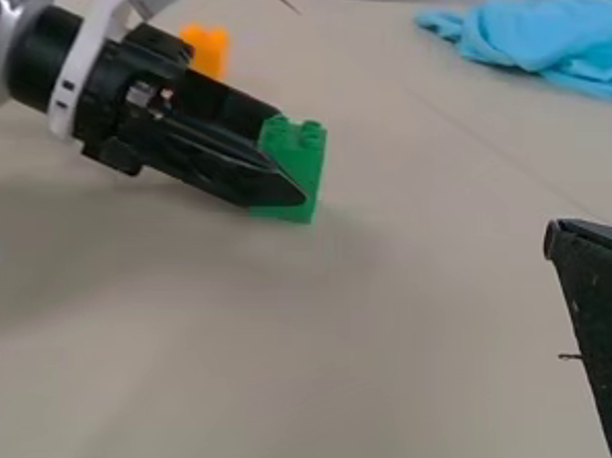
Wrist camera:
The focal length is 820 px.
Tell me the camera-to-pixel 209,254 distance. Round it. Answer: 0.34 m from the camera.
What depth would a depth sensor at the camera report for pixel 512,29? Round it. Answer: Approximately 0.68 m.
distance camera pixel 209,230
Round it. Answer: It's roughly 0.36 m from the lens.
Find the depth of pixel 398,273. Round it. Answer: Roughly 0.36 m from the viewpoint.
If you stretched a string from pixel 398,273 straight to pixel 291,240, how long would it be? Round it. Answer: 0.05 m
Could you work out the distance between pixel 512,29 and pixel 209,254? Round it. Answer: Around 0.43 m.
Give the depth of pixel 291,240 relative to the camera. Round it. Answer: 0.37 m.
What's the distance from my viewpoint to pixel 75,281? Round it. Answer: Close to 0.31 m.
